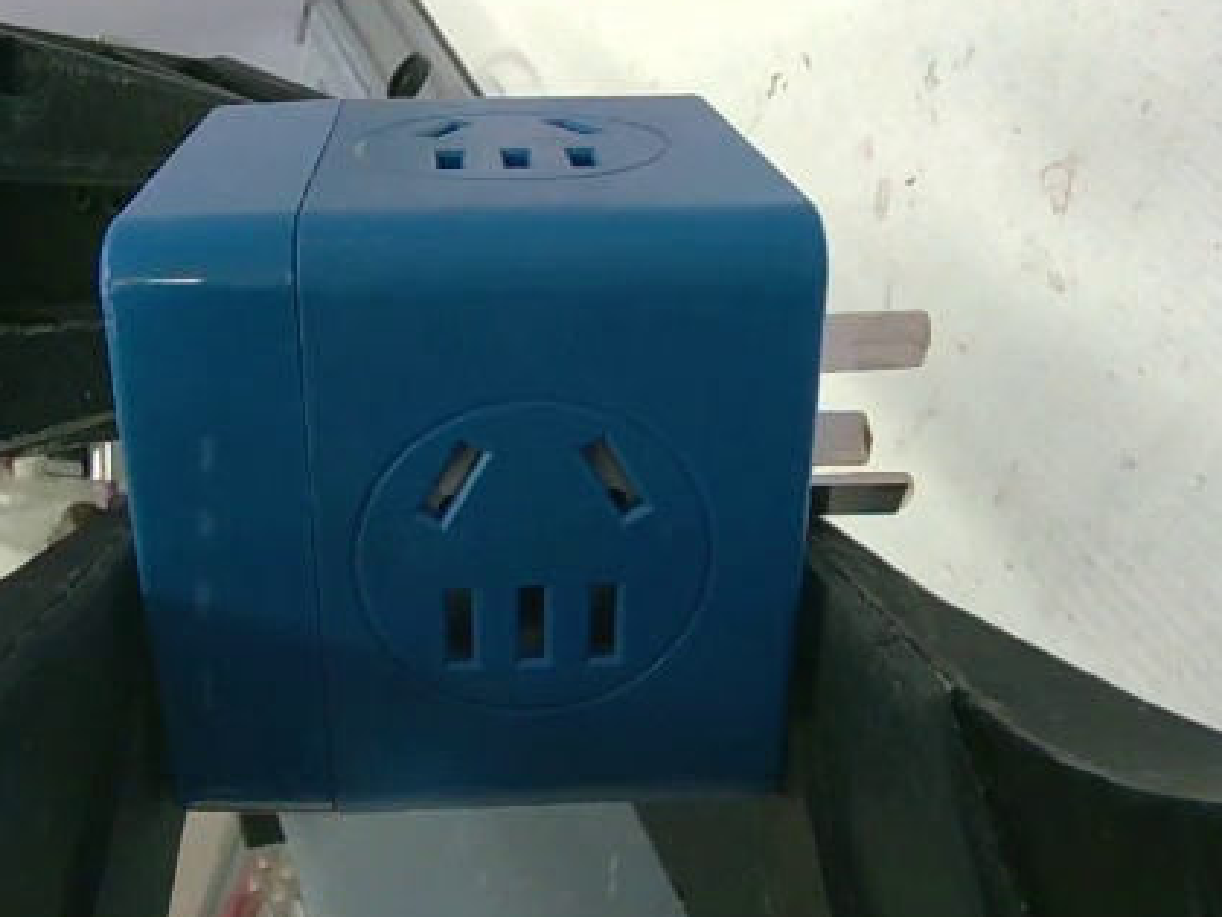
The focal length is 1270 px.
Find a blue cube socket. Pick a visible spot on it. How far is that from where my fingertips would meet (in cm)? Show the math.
Where the fingertips would meet: at (474, 508), depth ≈ 14.9 cm
Blue cube socket: at (469, 304), depth ≈ 10.2 cm
Ahead = object depth − fingertip depth = 10.2 − 14.9 = -4.7 cm
Right of the fingertips ≈ 0.1 cm
Down from the fingertips ≈ -2.2 cm
Total distance = √(ahead² + right² + down²) = √((-4.7)² + 0.1² + (-2.2)²) = 5.2 cm
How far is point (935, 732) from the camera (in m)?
0.082
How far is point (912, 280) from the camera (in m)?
0.360
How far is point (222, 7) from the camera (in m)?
0.742
